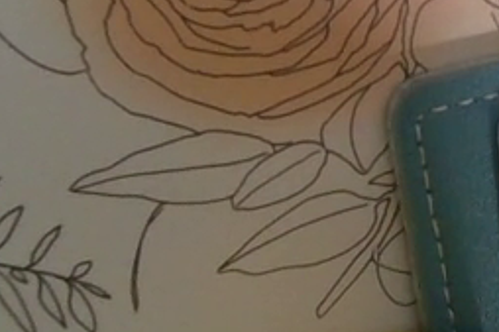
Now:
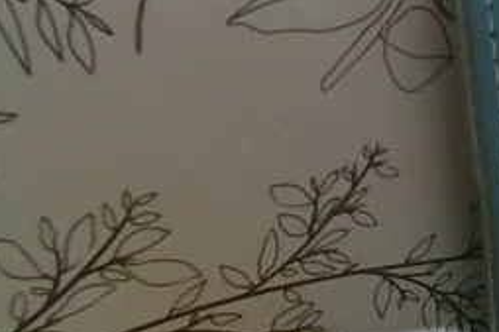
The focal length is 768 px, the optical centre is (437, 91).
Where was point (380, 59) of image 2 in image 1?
[374, 281]
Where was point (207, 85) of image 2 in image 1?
[204, 328]
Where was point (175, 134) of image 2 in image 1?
out of view
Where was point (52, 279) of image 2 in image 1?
out of view
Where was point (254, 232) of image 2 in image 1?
out of view
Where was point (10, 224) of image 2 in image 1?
out of view
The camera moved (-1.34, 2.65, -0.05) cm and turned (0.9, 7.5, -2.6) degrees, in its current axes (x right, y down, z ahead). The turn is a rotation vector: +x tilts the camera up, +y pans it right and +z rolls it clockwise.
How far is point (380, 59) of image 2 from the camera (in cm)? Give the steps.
Same point in image 1: (374, 281)
Lens distortion: small
With the camera's turn undone = (374, 281) rotated by (-0.9, -7.5, 2.6) degrees = (262, 292)
Disparity in y = 292 - 59 = 233 px
Pixels from centre = 292 - 91 = 201 px
Depth = (focal length * move down - pixels from centre * move ahead) / disparity = (768 * 2.65 - 201 * (-0.05)) / 233 = (2035.2 - (-10.05)) / 233 = 2045.25 / 233 = 8.8 cm
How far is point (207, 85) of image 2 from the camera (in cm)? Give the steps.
Same point in image 1: (204, 328)
Lens distortion: small
With the camera's turn undone = (204, 328) rotated by (-0.9, -7.5, 2.6) degrees = (76, 340)
Disparity in y = 340 - 85 = 255 px
Pixels from centre = 340 - 91 = 249 px
Depth = (focal length * move down - pixels from centre * move ahead) / disparity = (768 * 2.65 - 249 * (-0.05)) / 255 = (2035.2 - (-12.45)) / 255 = 2047.65 / 255 = 8.0 cm
